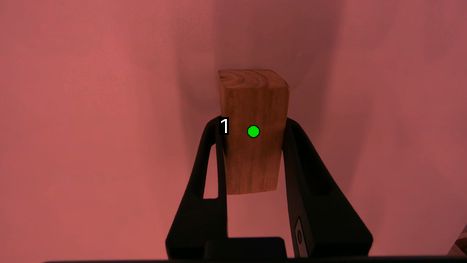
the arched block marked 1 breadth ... 3cm.
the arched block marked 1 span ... 6cm.
